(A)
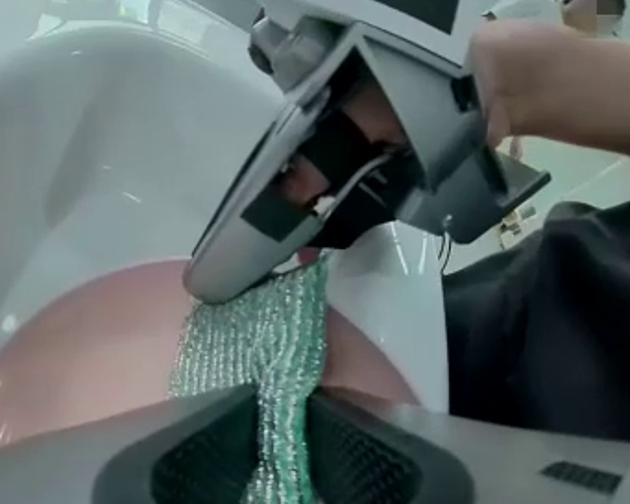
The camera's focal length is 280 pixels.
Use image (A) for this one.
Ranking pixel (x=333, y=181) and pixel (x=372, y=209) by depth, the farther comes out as pixel (x=372, y=209).
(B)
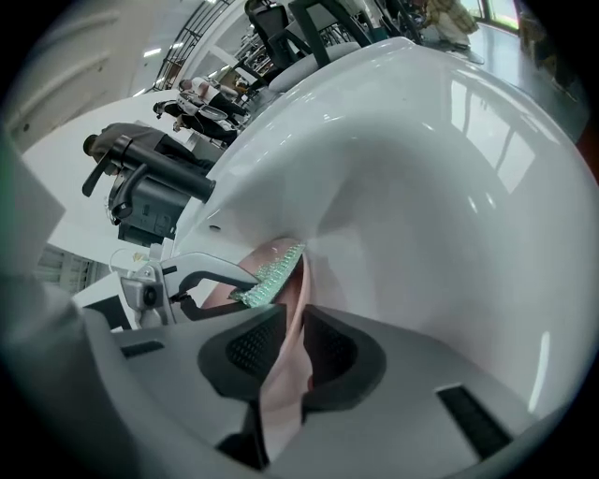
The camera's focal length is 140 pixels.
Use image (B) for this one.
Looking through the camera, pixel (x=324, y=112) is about 9.3cm away.
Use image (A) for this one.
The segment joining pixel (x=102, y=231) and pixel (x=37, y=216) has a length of 4.8cm.
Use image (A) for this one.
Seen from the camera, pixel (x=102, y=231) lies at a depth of 16.8cm.
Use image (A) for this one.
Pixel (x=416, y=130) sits 8.0cm from the camera.
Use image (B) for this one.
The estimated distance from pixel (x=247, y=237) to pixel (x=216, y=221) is 5.6cm.
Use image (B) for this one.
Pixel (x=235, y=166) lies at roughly 16.9cm from the camera.
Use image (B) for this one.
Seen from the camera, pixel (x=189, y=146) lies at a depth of 190.6cm.
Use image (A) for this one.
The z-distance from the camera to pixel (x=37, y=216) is 13.2cm.
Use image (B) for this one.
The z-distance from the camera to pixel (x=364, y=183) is 10.9cm.
